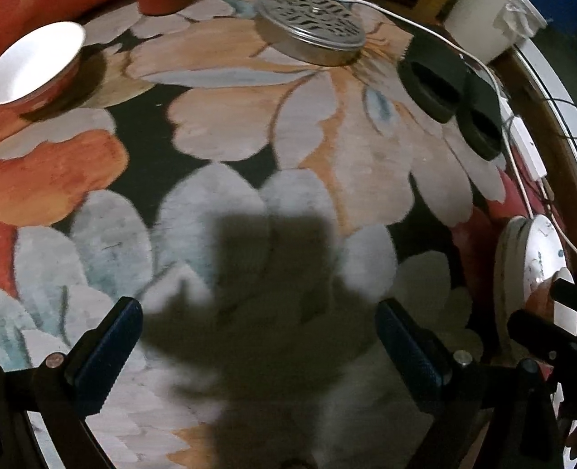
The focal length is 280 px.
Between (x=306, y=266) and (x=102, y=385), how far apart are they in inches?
6.15

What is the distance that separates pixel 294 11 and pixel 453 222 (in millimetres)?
292

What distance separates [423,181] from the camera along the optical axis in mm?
266

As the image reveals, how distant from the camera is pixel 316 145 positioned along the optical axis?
0.23m

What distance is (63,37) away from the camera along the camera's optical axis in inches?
5.75

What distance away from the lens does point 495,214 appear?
303 mm

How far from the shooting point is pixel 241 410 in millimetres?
161

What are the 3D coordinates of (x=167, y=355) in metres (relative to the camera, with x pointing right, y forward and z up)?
(-0.077, 0.157, -0.080)

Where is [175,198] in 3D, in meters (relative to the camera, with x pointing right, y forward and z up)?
(-0.080, 0.186, 0.025)

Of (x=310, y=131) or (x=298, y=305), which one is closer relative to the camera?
(x=298, y=305)

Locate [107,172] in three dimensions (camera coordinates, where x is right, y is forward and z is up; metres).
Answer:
(-0.135, 0.174, 0.046)

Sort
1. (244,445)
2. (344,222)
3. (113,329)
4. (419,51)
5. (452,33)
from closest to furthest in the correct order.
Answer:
(113,329), (244,445), (344,222), (419,51), (452,33)

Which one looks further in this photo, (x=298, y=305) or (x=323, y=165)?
(x=323, y=165)

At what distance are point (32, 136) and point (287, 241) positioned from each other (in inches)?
9.62

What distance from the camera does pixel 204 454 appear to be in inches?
5.64

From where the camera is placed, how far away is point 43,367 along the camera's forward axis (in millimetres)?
54

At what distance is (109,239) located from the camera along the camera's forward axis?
6.44 inches

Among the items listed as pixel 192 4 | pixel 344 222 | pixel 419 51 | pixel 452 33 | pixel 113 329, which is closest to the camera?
pixel 113 329

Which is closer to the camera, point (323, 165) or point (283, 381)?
point (283, 381)

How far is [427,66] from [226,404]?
1.382 feet

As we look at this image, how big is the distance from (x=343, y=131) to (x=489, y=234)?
227mm

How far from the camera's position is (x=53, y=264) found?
0.14 meters

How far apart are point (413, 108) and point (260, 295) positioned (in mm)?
290
